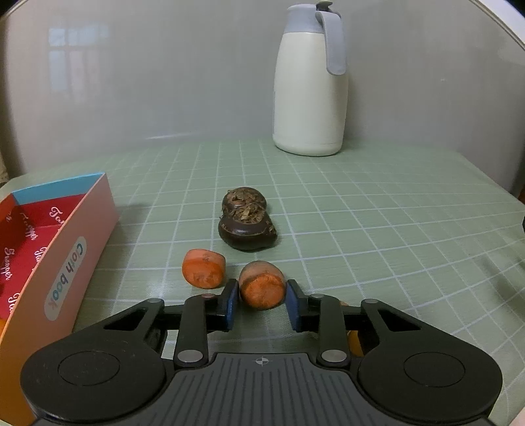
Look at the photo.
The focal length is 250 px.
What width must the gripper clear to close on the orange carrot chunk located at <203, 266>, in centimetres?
3.1 centimetres
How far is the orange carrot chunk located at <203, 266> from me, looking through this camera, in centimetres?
16.2 centimetres
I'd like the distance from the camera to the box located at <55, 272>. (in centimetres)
12.2 centimetres
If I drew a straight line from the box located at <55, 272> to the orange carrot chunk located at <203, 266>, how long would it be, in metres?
0.110 metres
